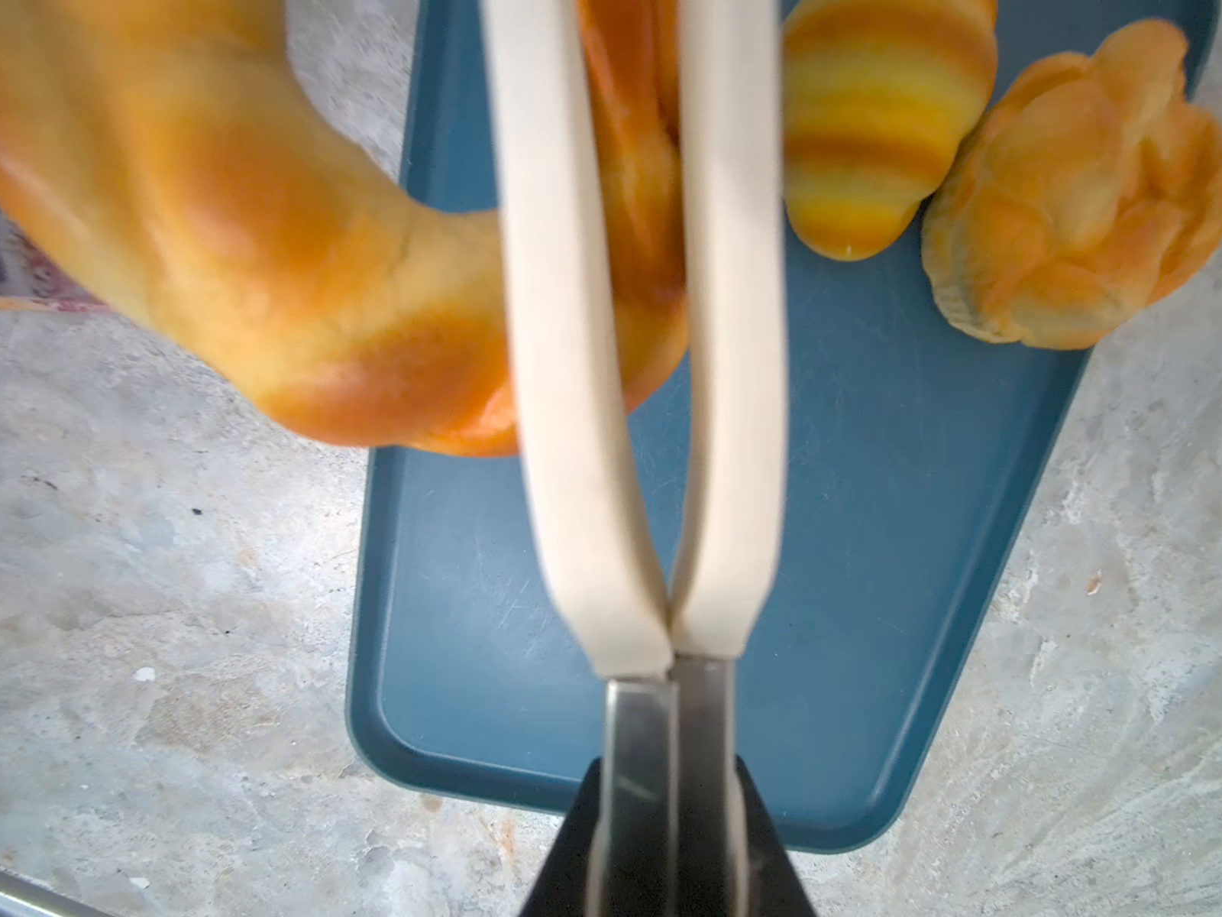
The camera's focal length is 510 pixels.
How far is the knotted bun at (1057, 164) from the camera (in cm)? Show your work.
True size ≈ 8.0 cm
Edge pixels: (1019, 77), (1126, 321)
Apparent size = √((1126 - 1019)² + (321 - 77)²) = 266 px
Depth = focal length × true size / apparent size = 510 × 8.0 / 266 = 15.3 cm
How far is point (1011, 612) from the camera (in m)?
0.251
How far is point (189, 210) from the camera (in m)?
0.065
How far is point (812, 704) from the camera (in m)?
0.250
